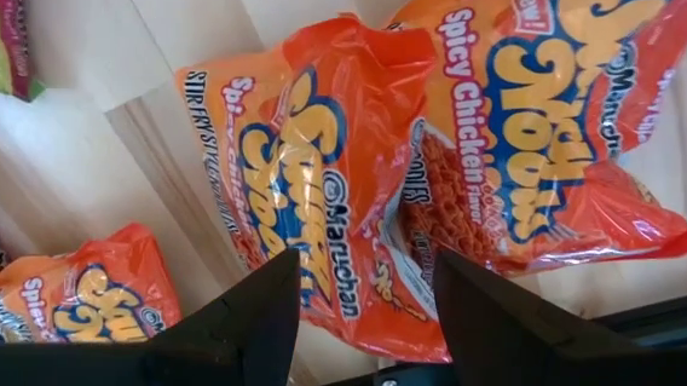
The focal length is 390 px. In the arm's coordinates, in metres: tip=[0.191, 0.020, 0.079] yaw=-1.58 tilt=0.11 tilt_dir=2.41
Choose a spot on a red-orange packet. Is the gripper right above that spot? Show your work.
Red-orange packet: pixel (90, 295)
Going straight down, the gripper lands at: (371, 230)
Offset right in the image ≈ -0.142 m
Offset up in the image ≈ -0.068 m
Image right, in the arm's axes = (cos(yaw), sin(yaw)) = (cos(-1.58), sin(-1.58)) = (-0.009, -1.000)
Image up, in the arm's axes = (-sin(yaw), cos(yaw)) = (1.000, -0.009)
Move = offset right × image right + offset up × image up = -0.142 × (-0.009, -1.000) + (-0.068) × (1.000, -0.009) = (-0.067, 0.143) m
Goal = tip + move = (0.191, 0.020) + (-0.067, 0.143) = (0.124, 0.163) m
Distance to move = √((-0.067)² + 0.143²) = 0.158 m
Lined up (within 0.02 m)? 0.158 ≥ 0.02, so no
